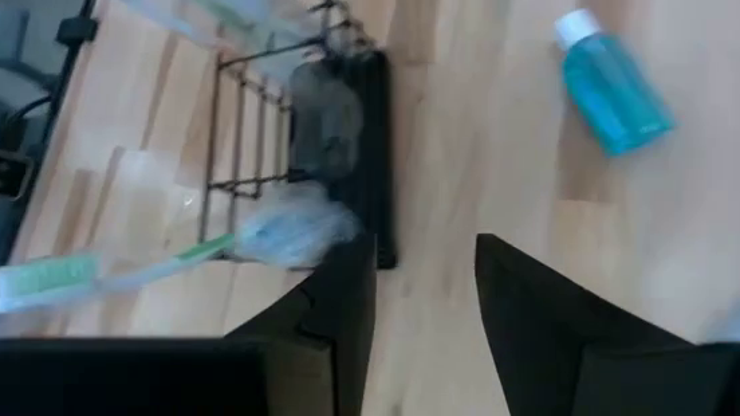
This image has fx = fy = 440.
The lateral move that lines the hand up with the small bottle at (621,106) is 12 centimeters to the right.
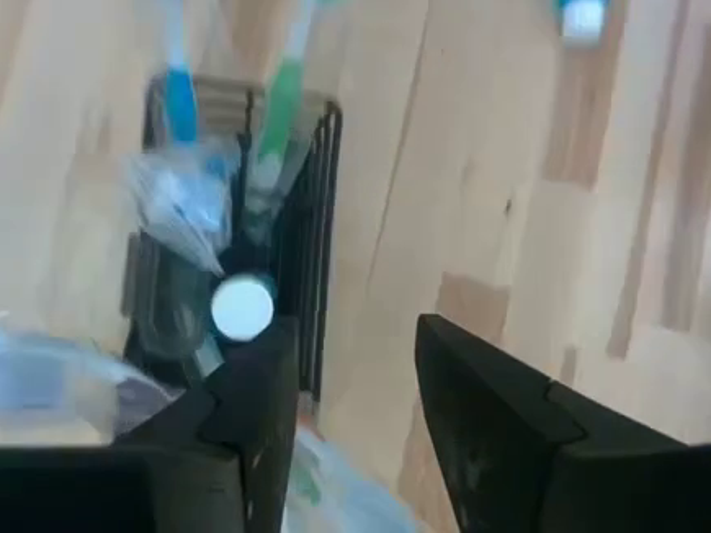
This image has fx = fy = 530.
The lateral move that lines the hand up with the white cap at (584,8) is 15 centimeters to the right.
